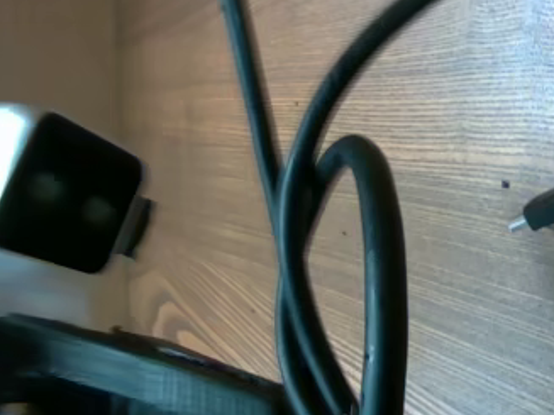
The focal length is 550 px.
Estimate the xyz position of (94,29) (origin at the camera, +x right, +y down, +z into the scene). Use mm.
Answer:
(-227, -225, 763)

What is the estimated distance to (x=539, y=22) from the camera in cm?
21.8

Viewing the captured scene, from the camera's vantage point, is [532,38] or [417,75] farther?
[417,75]

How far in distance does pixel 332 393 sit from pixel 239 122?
385 mm

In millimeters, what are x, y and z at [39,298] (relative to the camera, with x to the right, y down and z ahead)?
(-68, 27, 172)

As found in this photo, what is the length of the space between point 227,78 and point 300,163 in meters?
0.385

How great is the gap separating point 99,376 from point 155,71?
56.5cm

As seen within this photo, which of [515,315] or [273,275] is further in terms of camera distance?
[273,275]

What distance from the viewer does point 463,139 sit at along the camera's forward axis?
10.17 inches

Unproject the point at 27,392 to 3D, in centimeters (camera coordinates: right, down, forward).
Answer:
(-5.6, 4.2, 13.4)

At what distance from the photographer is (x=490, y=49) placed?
0.792 feet

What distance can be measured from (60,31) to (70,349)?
69.4 cm

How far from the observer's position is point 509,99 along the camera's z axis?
23.4 cm

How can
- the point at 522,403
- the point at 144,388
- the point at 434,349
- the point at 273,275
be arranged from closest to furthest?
the point at 144,388 → the point at 522,403 → the point at 434,349 → the point at 273,275

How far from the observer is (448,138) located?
0.267 meters

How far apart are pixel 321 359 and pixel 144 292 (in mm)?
682

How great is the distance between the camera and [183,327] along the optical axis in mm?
638

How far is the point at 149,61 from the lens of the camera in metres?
0.670

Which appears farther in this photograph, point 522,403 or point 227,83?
point 227,83

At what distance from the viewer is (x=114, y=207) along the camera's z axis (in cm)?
18.8

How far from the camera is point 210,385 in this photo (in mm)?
119

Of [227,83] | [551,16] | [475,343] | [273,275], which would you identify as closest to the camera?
[551,16]

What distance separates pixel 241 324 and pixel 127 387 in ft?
1.255
